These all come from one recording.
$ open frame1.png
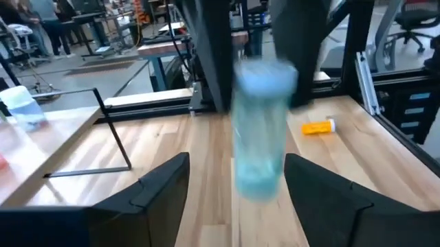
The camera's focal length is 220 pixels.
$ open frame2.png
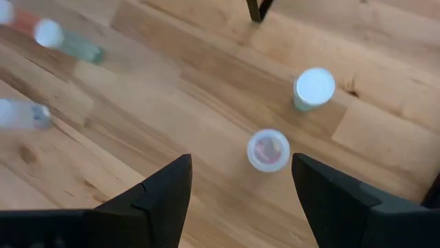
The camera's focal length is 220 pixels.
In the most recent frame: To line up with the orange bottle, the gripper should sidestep left.
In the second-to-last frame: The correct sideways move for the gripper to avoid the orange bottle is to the left.
